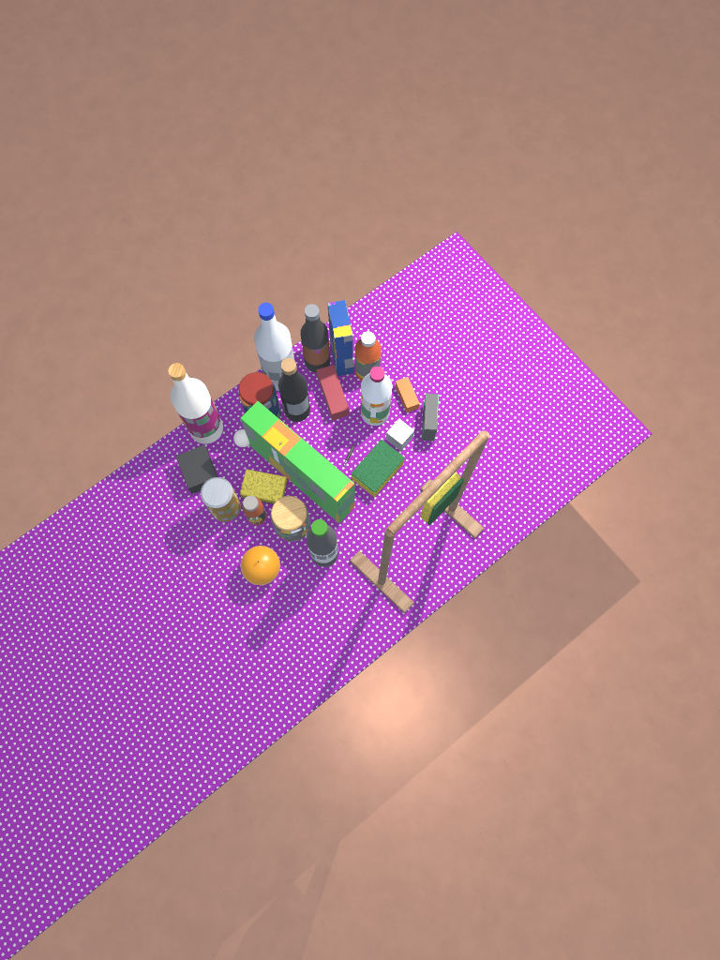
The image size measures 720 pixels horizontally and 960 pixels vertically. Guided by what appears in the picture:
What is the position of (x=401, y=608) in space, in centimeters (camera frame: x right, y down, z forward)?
(8.7, 26.9, 160.7)

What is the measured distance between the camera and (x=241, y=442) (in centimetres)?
169.4

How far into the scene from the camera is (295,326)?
8.354 feet

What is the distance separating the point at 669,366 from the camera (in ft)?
8.227

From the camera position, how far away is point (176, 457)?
1.672m

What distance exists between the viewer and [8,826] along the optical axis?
149.1cm

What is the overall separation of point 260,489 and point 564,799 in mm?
1242

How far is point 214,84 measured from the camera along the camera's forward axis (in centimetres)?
284.3

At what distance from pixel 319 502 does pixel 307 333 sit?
0.358 meters

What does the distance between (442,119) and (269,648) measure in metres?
2.108

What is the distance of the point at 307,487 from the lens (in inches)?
63.22

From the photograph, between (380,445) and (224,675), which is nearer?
(224,675)

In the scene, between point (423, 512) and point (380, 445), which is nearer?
point (423, 512)

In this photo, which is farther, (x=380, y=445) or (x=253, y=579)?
(x=380, y=445)

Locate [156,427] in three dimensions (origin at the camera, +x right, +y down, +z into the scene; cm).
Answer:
(-64.6, -16.8, 243.9)

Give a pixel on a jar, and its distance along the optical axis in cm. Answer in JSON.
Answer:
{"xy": [259, 392], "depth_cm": 160.5}

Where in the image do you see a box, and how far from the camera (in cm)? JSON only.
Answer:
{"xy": [299, 462], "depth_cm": 153.0}

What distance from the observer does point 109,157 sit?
108.10 inches

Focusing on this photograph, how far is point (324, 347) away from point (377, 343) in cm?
11.6
